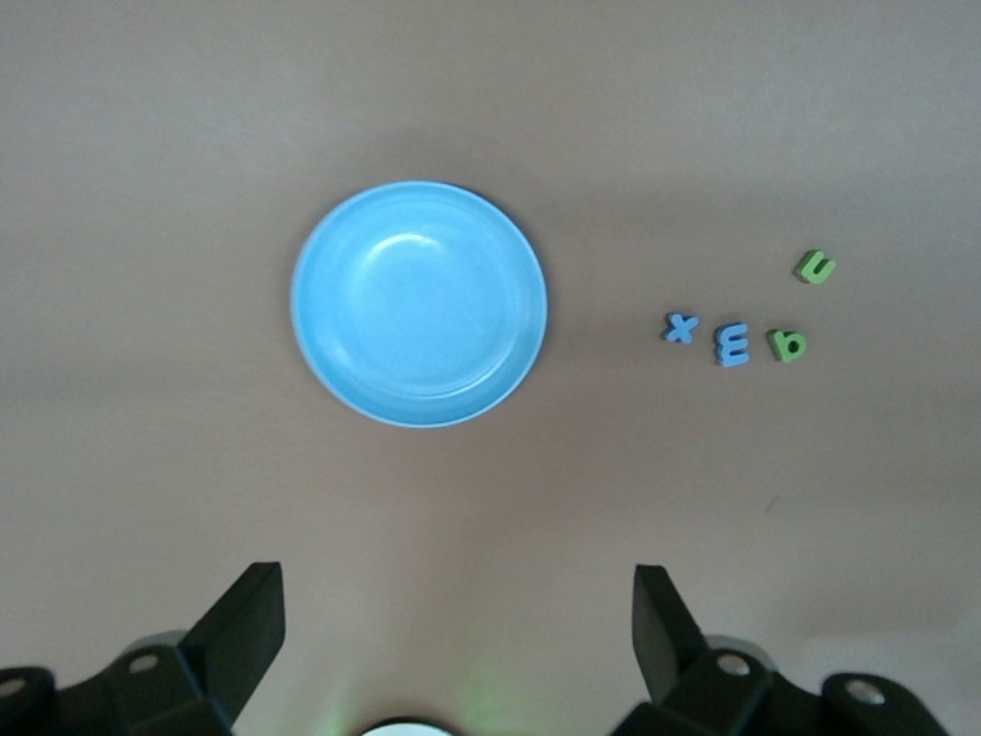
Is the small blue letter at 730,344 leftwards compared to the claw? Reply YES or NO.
NO
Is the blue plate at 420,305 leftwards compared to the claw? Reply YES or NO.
YES
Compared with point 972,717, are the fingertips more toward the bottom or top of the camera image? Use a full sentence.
The fingertips are closer to the top edge than point 972,717.
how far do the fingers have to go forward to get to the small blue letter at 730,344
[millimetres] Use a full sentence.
In the gripper's forward direction, the gap from the tips to the small blue letter at 730,344 measures 361 mm.
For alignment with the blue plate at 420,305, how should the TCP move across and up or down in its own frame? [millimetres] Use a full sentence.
To center the blue plate at 420,305 on the tool axis, the gripper moves 52 mm to the left and 90 mm up.
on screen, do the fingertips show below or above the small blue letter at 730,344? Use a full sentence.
In the picture, the fingertips are below the small blue letter at 730,344.
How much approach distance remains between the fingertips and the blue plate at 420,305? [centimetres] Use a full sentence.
The blue plate at 420,305 lies ahead of the gripper tips, along the gripper axis, by 33.5 cm.
